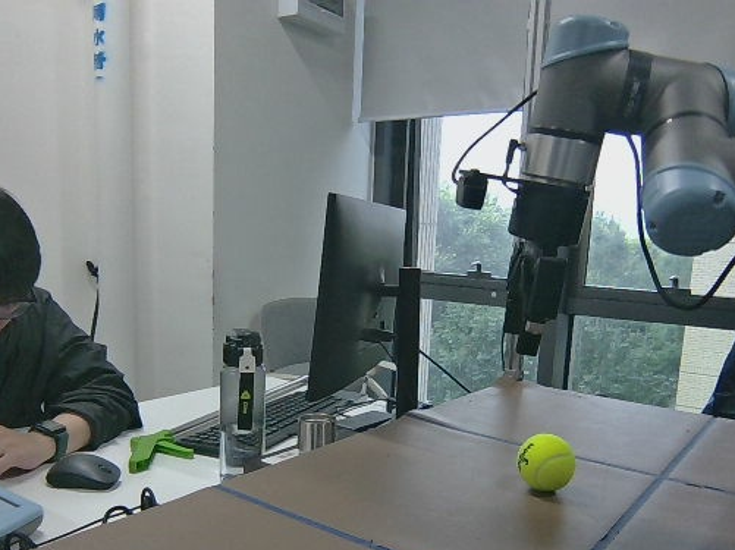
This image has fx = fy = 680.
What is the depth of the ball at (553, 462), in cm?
77.5
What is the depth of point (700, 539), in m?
0.700
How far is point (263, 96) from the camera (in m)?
2.449
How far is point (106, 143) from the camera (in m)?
2.404
